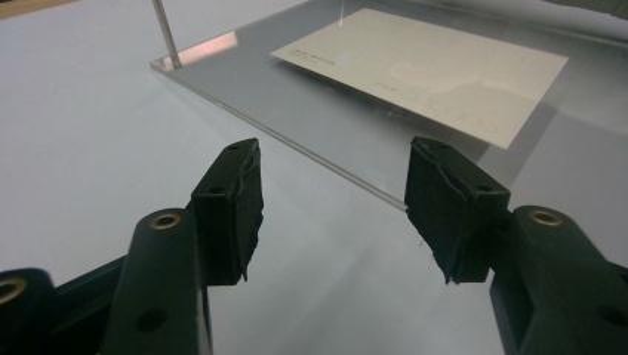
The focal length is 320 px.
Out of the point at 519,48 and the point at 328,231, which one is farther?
the point at 519,48

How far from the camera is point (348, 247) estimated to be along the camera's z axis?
0.158 m

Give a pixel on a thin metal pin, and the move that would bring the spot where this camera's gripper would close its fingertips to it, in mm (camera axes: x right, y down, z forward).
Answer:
(168,34), offset (-111, -100, 125)

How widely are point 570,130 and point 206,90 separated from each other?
268mm

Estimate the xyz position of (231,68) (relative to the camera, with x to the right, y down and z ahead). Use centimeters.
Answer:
(-6.7, -8.8, 26.0)

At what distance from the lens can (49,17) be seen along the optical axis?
30.0 centimetres

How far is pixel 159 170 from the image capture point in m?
0.184

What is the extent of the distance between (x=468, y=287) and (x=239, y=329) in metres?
0.104

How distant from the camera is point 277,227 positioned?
164 millimetres

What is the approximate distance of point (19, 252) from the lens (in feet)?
0.480

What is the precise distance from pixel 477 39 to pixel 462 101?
121 millimetres

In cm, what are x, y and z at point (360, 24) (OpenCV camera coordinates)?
(4.7, -15.6, 32.5)

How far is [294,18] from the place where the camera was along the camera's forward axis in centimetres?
32.9

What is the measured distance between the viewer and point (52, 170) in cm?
17.9

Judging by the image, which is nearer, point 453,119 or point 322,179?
point 322,179

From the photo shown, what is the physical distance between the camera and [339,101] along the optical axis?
0.780 ft

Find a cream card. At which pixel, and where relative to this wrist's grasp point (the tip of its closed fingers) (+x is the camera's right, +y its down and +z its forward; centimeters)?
[430,70], offset (9.5, -8.8, 16.7)

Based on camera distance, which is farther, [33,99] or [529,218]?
[33,99]

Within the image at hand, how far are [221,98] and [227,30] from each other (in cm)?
10.9

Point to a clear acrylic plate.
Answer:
(310, 111)
